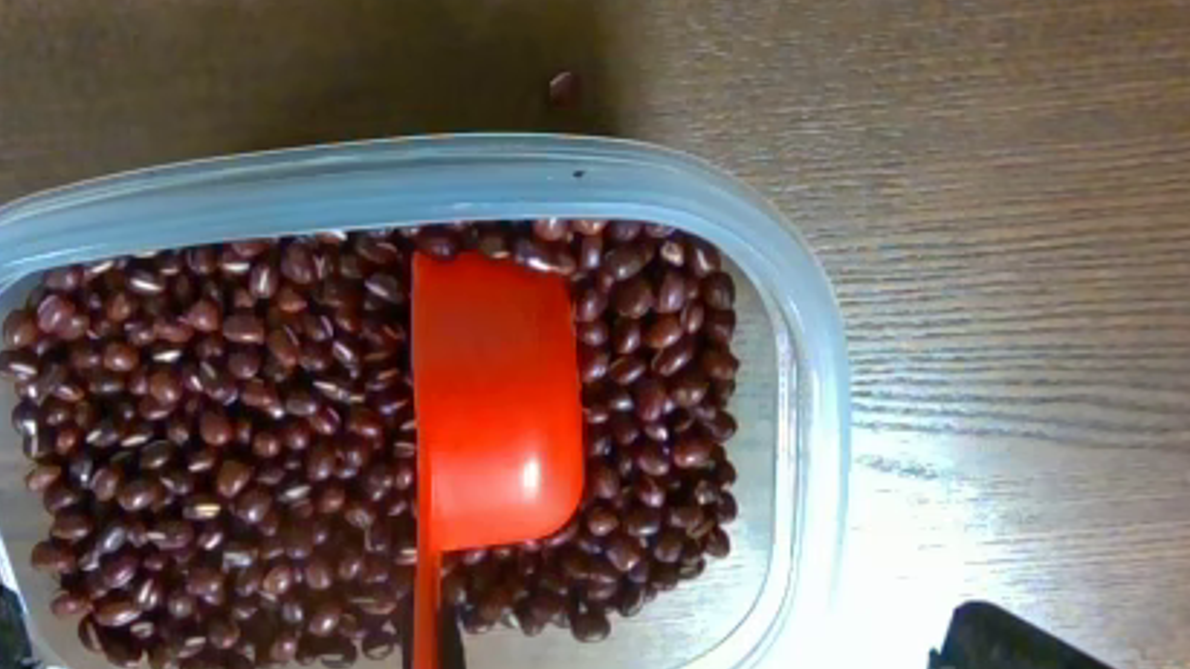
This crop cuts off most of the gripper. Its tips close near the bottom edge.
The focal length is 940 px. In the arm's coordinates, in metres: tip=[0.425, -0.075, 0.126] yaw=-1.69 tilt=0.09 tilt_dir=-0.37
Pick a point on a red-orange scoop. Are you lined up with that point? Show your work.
Red-orange scoop: at (490, 311)
Spot straight below the gripper: (485, 371)
Offset right in the picture ≈ 0.001 m
Offset up in the picture ≈ 0.008 m
Picture right, in the arm's axes = (cos(yaw), sin(yaw)) = (cos(-1.69), sin(-1.69)) = (-0.119, -0.993)
Picture up, in the arm's axes = (-sin(yaw), cos(yaw)) = (0.993, -0.119)
Move = offset right × picture right + offset up × picture up = 0.001 × (-0.119, -0.993) + 0.008 × (0.993, -0.119) = (0.008, -0.002) m
Goal = tip + move = (0.425, -0.075) + (0.008, -0.002) = (0.433, -0.077) m
Length of the move = √(0.008² + (-0.002)²) = 0.008 m
Lined up (within 0.02 m)? 0.008 < 0.02, so yes
